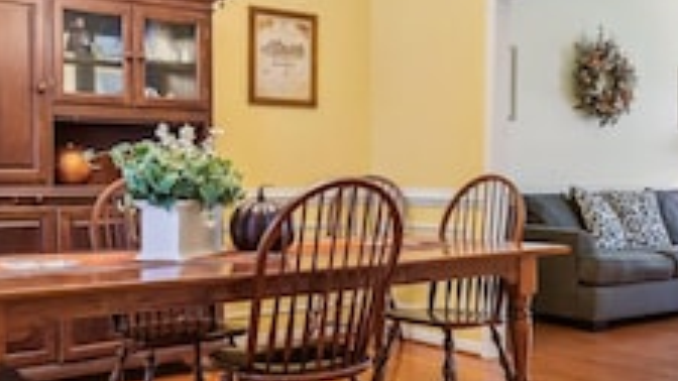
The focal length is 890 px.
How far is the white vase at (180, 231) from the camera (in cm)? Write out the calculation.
Edge pixels: (139, 230), (223, 230)
Real size: about 27.0 cm
Apparent size = 223 - 139 = 84 px
Distance from the camera = focal length * real size / apparent size = 890 * 27.0 / 84 = 286.1 cm
